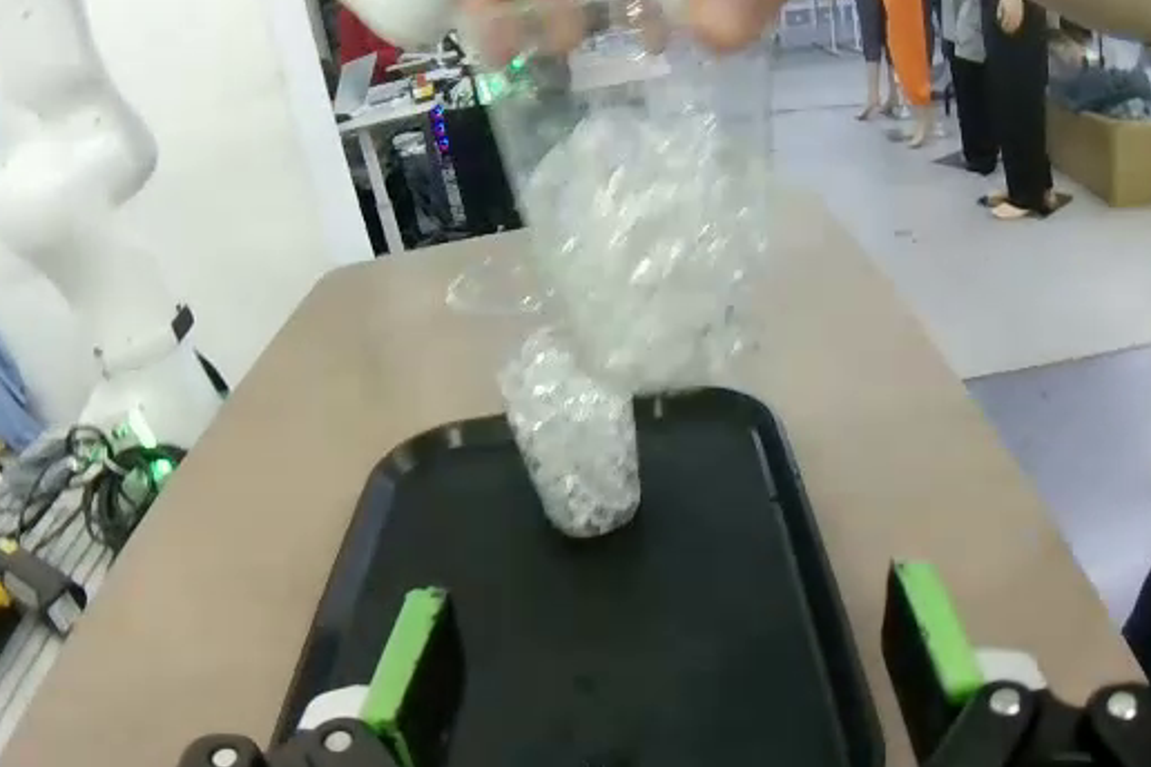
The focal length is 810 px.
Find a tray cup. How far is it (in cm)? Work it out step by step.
Position in the image: (576, 444)
Edge pixels: (521, 450), (631, 407)
Span in the image = sqrt((631 - 521)^2 + (450 - 407)^2) = 118 px
Real span ≈ 5.9 cm
Distance from the camera = focal length * real span / span in the image = 810 * 5.9 / 118 = 40.5 cm
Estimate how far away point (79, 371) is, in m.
2.079
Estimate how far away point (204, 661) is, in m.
0.383
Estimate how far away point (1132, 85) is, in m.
2.762
